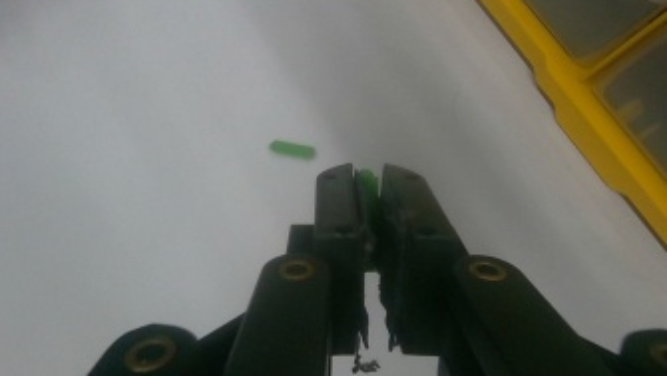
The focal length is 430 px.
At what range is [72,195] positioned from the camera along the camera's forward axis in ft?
0.797

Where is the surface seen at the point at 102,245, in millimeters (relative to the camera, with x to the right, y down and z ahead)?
(-129, 32, 238)

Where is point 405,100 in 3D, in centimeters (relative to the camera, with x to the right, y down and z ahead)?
(4.3, -5.3, 26.1)

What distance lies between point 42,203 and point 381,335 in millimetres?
203

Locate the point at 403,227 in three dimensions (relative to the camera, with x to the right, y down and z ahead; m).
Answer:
(0.013, 0.007, 0.081)

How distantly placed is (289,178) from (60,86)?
152 millimetres

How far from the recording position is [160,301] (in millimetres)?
233

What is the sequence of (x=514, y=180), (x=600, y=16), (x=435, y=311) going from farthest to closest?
1. (x=514, y=180)
2. (x=600, y=16)
3. (x=435, y=311)

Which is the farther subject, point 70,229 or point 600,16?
point 70,229

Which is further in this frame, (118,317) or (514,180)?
(514,180)

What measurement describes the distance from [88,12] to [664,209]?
1.149 feet

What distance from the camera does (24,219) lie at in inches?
9.43

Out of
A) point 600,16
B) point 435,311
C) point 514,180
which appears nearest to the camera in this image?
point 435,311

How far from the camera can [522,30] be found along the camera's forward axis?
9.78 inches

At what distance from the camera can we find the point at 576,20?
0.733 ft

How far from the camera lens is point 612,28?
20.7 centimetres

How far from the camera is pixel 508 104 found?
26.2 cm

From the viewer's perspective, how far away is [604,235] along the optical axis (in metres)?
0.247

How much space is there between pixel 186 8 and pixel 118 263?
0.161 metres

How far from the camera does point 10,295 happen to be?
9.11 inches

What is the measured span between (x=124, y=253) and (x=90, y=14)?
0.154 m

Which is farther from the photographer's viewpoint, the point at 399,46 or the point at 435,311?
the point at 399,46
